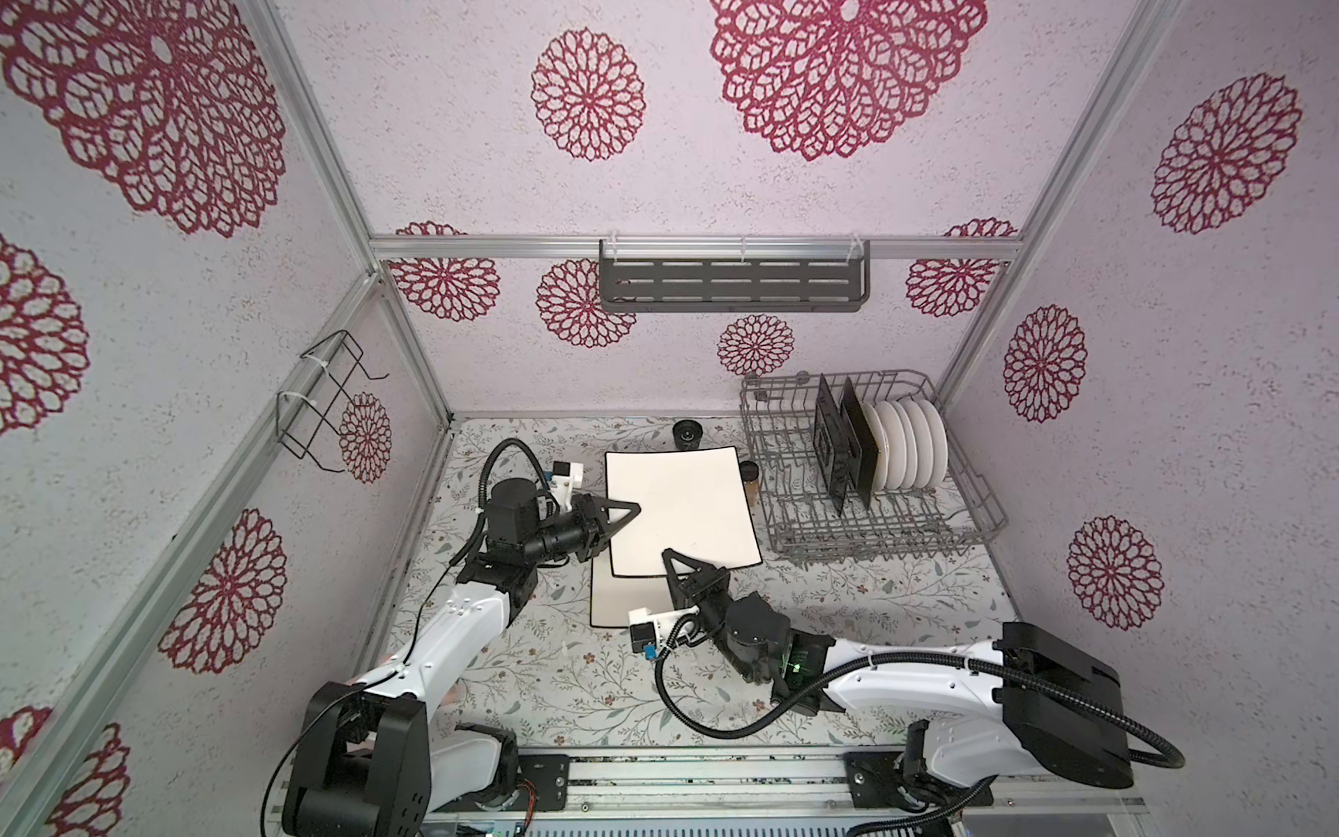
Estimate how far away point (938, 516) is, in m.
1.050
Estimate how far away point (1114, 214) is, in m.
0.783
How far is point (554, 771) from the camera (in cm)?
76.0
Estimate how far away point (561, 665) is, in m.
0.866
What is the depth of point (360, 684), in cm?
44.2
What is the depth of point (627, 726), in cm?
80.6
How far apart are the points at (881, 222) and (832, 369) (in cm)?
34.3
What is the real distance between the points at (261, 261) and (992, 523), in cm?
126.5
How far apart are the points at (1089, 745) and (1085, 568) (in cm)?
55.1
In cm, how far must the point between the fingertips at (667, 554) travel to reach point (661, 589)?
5.3
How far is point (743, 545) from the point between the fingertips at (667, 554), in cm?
11.0
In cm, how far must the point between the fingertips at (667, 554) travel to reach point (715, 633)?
14.3
